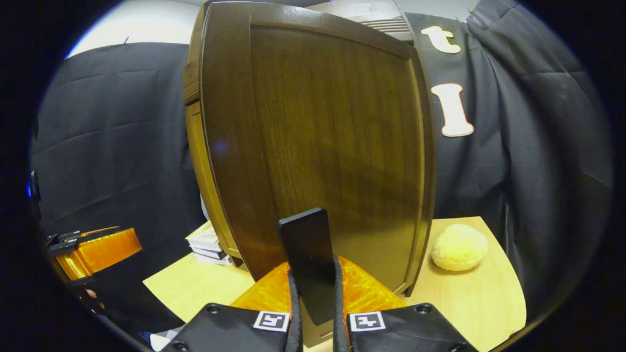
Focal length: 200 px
> What is the depth value of the door handle located at (309, 258)?
roughly 10.9 cm
> I want the one farther from the camera, the spot at (317, 263) or the spot at (320, 181).
the spot at (320, 181)
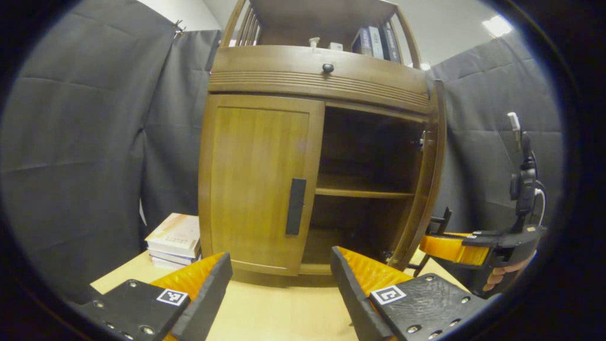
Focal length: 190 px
> What is the depth value of the cabinet located at (316, 71)?
roughly 40.7 cm
> I want the one farther from the camera, the spot at (311, 256) or the spot at (276, 177).
the spot at (311, 256)
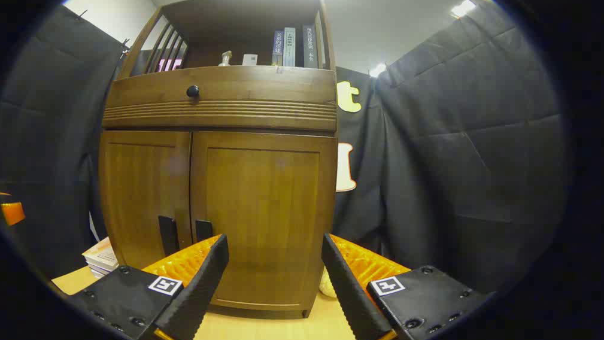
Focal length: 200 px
> What is the depth value of the spot at (172, 205)?
roughly 32.8 cm
> I want the one farther from the camera, the round knob located at (193, 91) or the spot at (178, 283).
the round knob located at (193, 91)
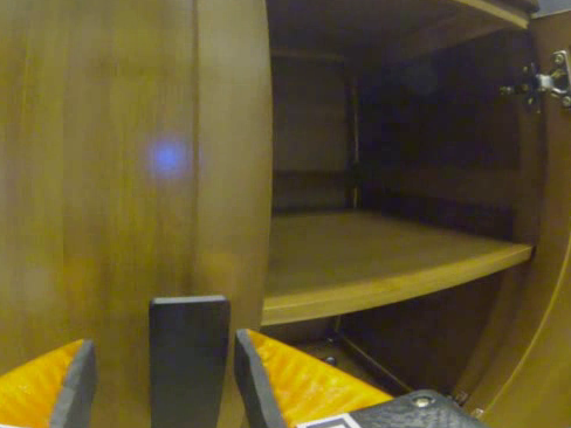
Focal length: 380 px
> What is the depth value of the inner shelf located at (379, 262)?
roughly 32.6 cm
> I want the one farther from the camera, the spot at (345, 172) or the spot at (426, 311).
the spot at (345, 172)
